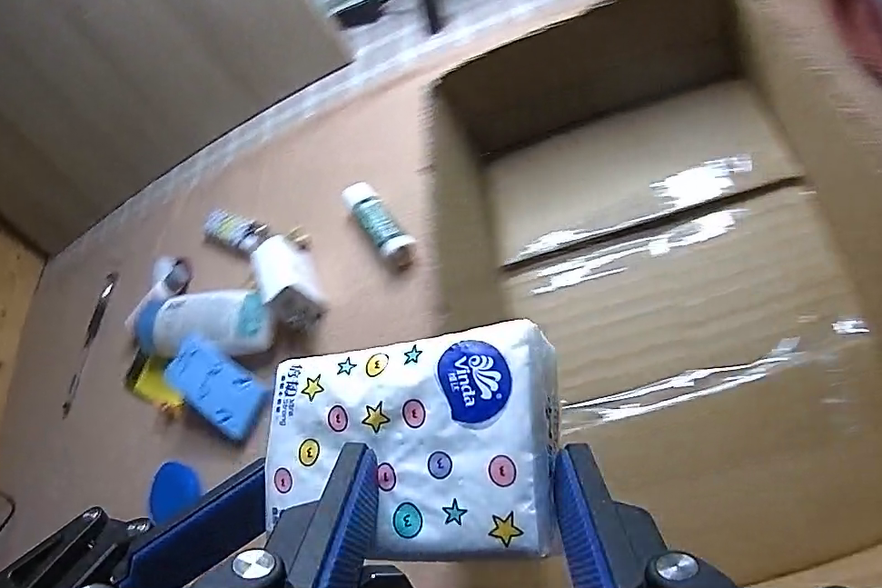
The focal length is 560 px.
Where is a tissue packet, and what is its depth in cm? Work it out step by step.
Pixel: (458, 415)
Opposite edges: (408, 343), (416, 559)
Apparent span = sqrt((416 - 408)^2 + (559 - 343)^2) = 216 px
Actual span ≈ 5.0 cm
Distance from the camera = focal length * actual span / apparent span = 560 * 5.0 / 216 = 13.0 cm
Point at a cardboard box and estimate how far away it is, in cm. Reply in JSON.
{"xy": [654, 182], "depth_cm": 25.6}
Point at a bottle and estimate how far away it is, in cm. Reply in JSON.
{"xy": [397, 247], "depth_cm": 30.4}
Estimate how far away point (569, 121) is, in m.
0.293
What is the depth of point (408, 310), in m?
0.302
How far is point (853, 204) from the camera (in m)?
0.179
